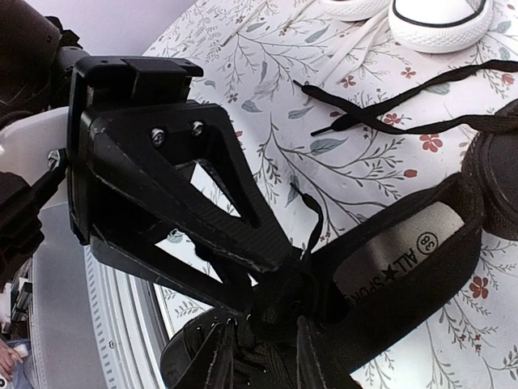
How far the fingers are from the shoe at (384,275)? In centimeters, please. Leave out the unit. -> 8.8
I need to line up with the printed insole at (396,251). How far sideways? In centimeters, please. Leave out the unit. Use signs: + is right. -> 7.8
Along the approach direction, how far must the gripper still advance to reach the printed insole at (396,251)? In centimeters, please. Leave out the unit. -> 5.4
